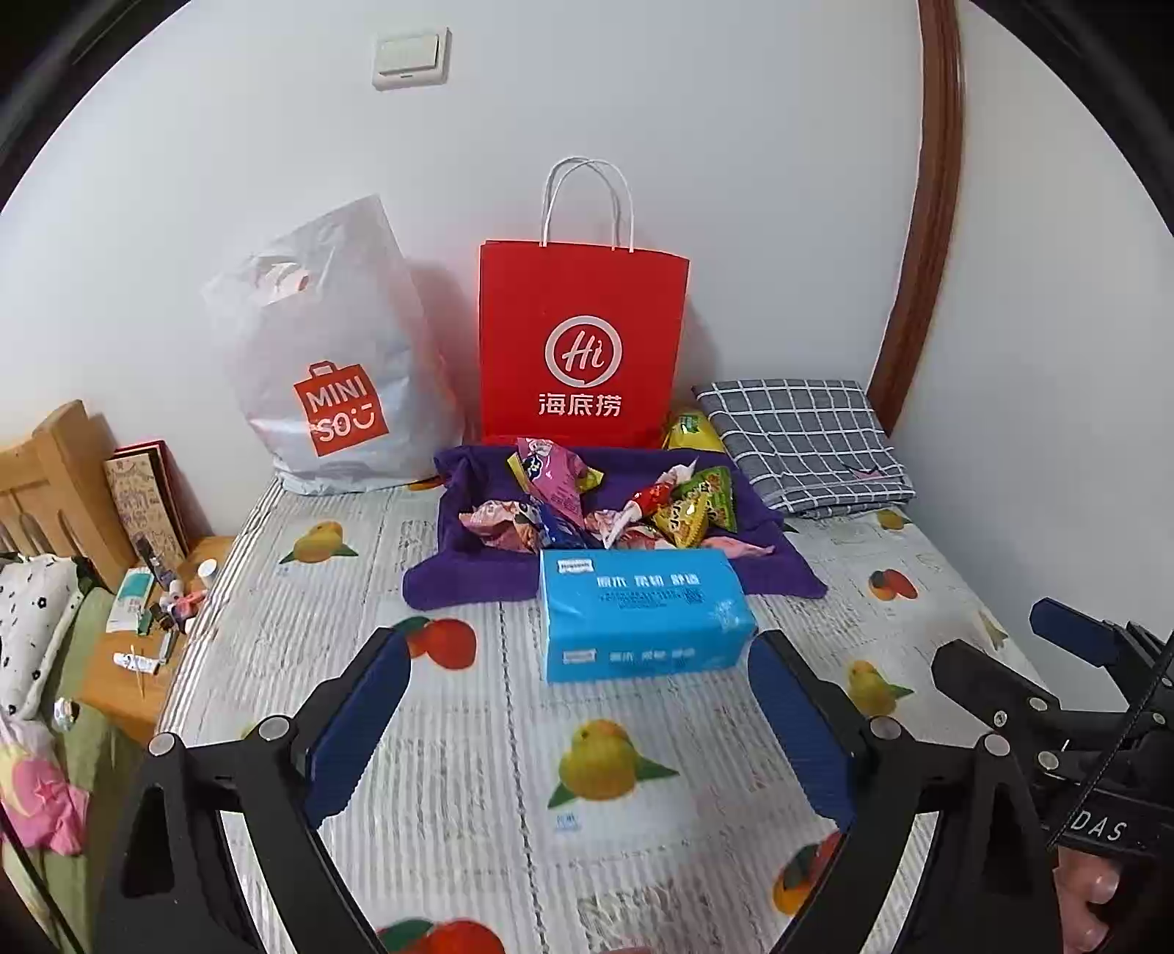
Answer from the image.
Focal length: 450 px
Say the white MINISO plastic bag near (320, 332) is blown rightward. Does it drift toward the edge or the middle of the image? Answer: The middle.
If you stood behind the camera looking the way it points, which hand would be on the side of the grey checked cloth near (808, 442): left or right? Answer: Right.
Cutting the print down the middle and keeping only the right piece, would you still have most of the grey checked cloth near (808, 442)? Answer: Yes.
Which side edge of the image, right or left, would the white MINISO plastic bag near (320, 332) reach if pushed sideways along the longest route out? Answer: Right.
